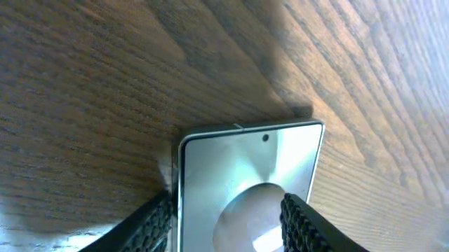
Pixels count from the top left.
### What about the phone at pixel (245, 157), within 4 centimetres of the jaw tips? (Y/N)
Y

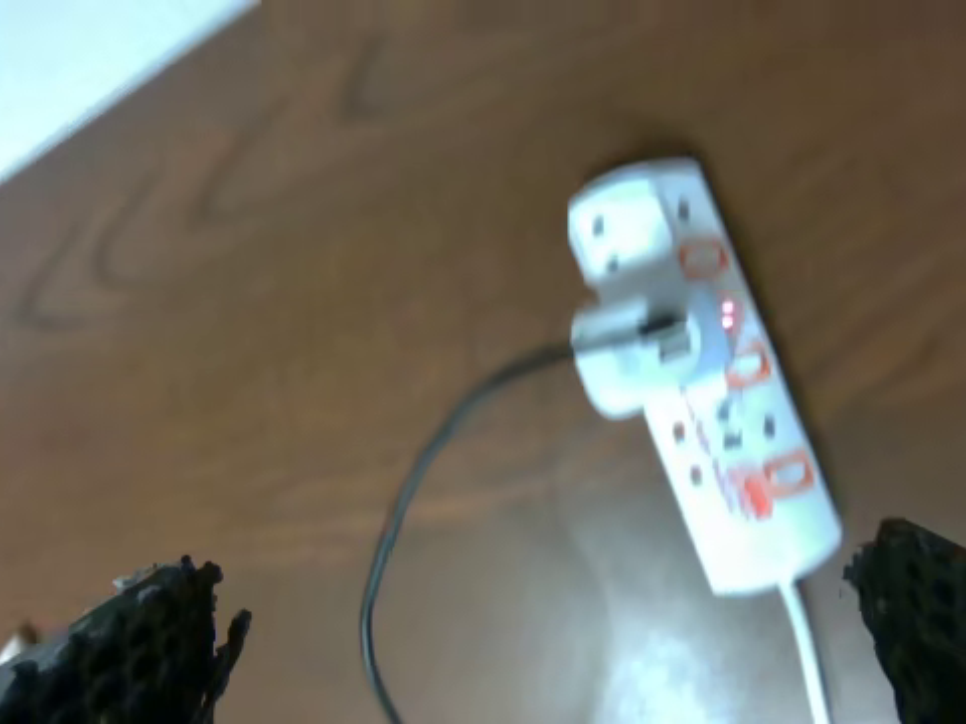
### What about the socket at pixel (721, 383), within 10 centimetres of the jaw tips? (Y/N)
N

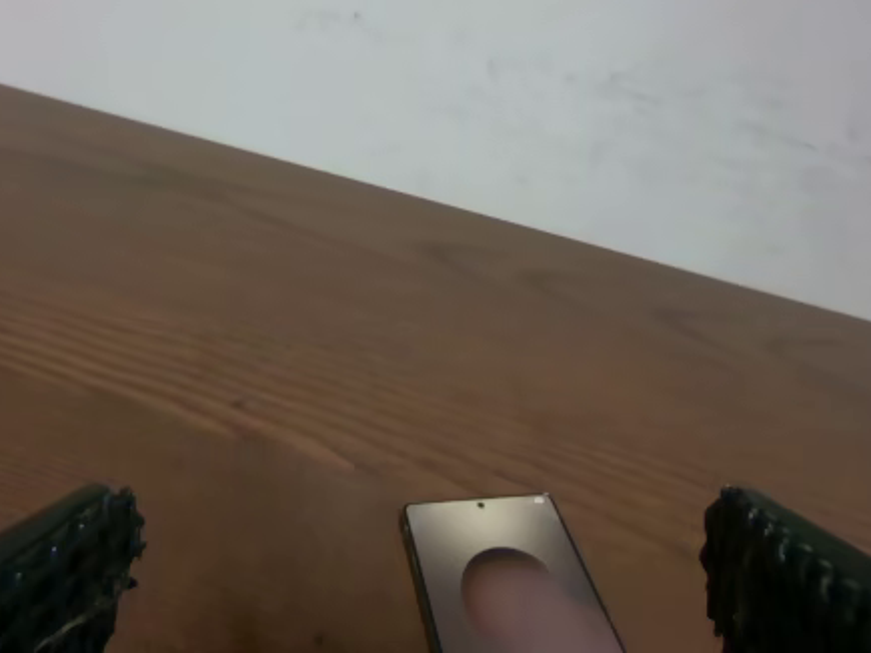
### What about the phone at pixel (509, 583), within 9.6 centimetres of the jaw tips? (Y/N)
N

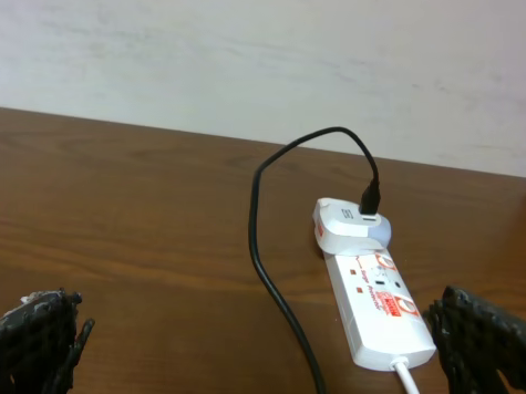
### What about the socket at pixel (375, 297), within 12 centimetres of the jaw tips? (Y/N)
N

